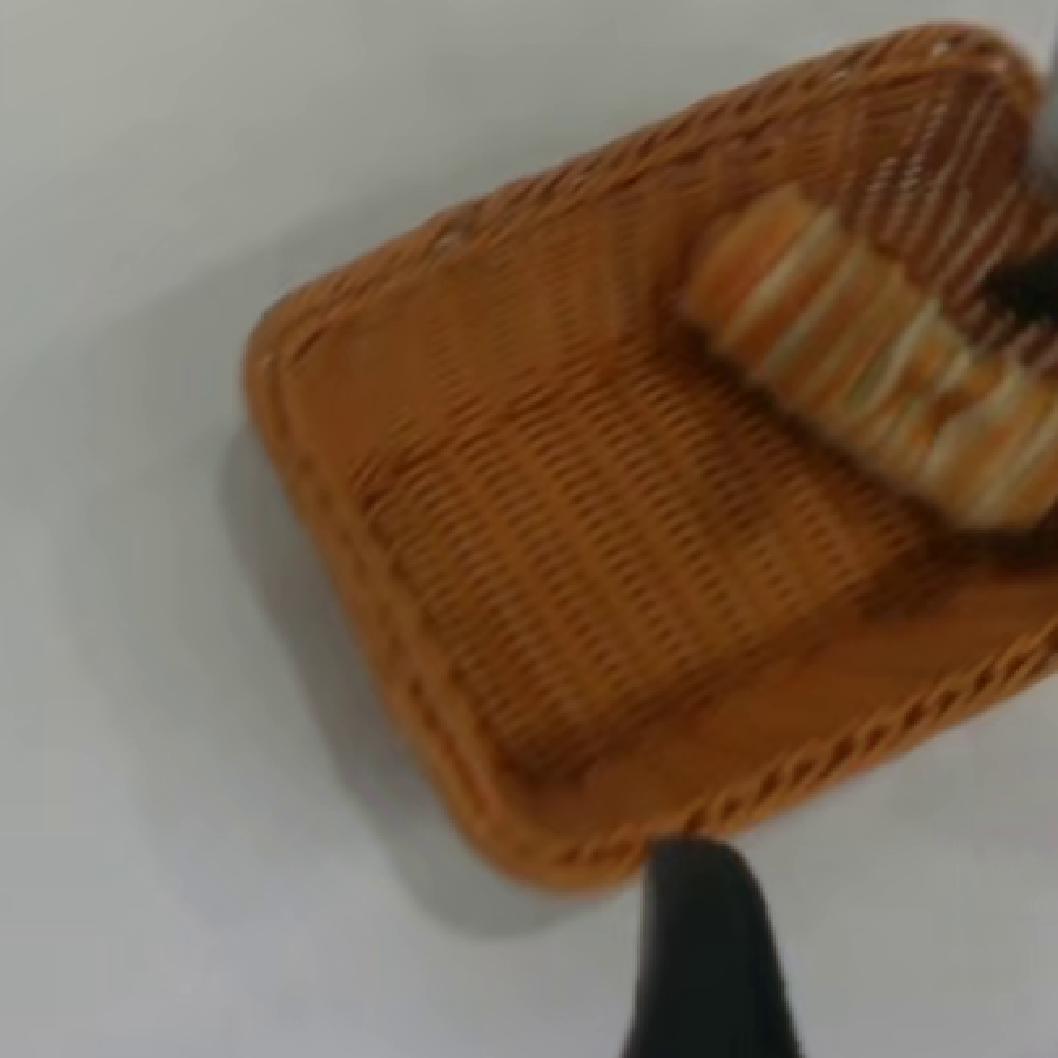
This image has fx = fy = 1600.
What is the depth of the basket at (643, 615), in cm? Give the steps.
Actual size: about 20.6 cm
Edges: (607, 146), (907, 746)
Size in pixels = sqrt((907 - 607)^2 + (746 - 146)^2) = 671 px
Depth = focal length * actual size / size in pixels = 1600 * 20.6 / 671 = 49.1 cm
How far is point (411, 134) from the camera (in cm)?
60.1
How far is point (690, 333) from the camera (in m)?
0.57
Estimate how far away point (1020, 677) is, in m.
0.47
